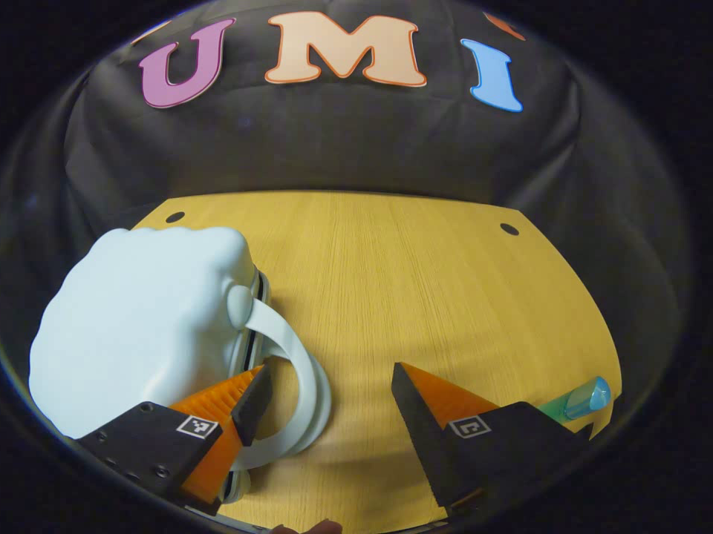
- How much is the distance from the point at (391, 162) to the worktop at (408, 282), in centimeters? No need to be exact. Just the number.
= 35
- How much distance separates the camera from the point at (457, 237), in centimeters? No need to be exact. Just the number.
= 46
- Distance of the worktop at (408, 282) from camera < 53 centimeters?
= Yes.
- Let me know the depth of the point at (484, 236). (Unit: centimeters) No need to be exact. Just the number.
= 48
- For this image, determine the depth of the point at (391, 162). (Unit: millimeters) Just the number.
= 518
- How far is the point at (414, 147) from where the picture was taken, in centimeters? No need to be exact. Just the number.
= 49
